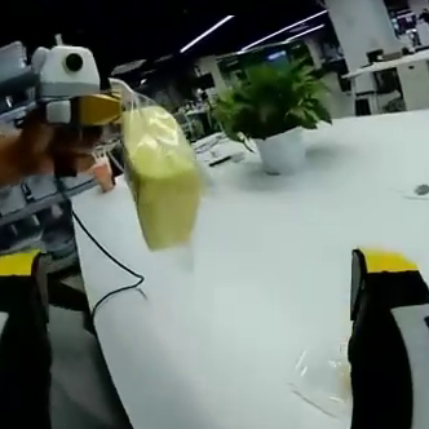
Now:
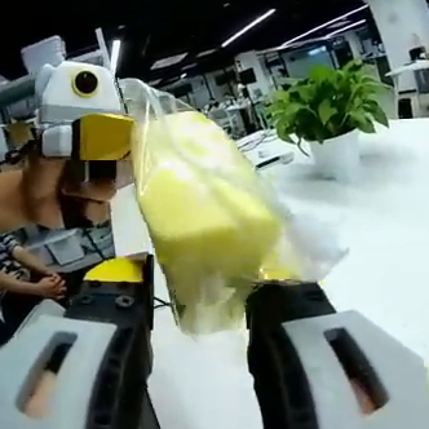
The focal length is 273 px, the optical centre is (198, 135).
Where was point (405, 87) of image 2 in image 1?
[362, 88]
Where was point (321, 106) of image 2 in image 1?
[262, 105]
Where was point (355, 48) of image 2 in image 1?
[315, 52]
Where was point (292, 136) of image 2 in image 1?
[240, 134]
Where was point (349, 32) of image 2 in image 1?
[308, 37]
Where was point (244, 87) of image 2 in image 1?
[203, 92]
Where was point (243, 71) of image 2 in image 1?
[202, 76]
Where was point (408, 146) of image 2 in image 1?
[356, 141]
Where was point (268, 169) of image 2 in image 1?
[219, 168]
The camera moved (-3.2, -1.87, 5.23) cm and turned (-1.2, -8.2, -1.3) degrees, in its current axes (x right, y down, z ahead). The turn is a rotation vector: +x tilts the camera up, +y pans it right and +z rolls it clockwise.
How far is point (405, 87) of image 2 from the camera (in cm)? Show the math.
Same point in image 1: (362, 88)
Lens distortion: too large to triangulate
Depth ≈ 337.8 cm
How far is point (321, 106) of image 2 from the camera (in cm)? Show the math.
Same point in image 1: (262, 105)
Lens distortion: too large to triangulate
Depth ≈ 62.4 cm
